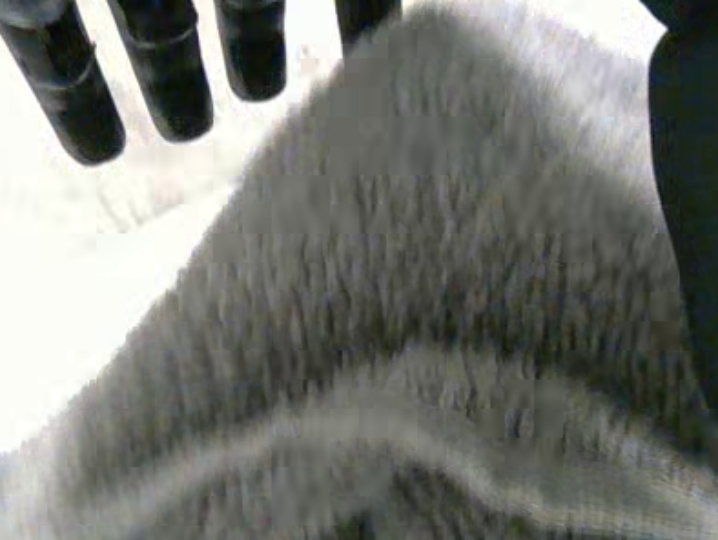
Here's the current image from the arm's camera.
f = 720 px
Roughly how far is the spot at pixel (305, 15) from the spot at pixel (42, 374) in the actual scene?
About 40.1 centimetres
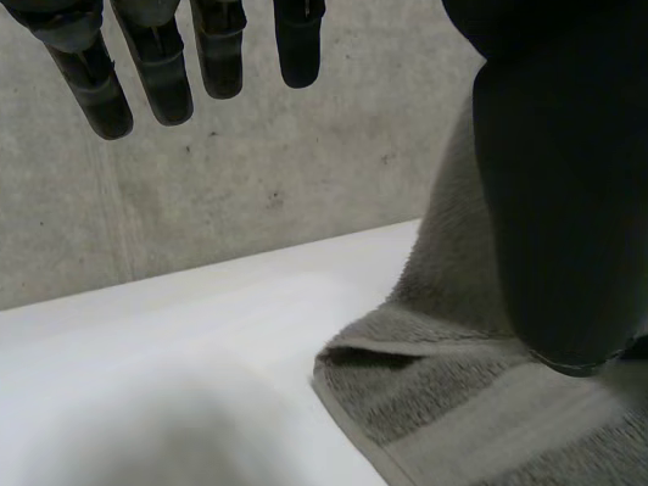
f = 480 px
Roughly how far is the spot at pixel (20, 61) from the spot at pixel (124, 325) in the actual scene?
About 30.6 centimetres
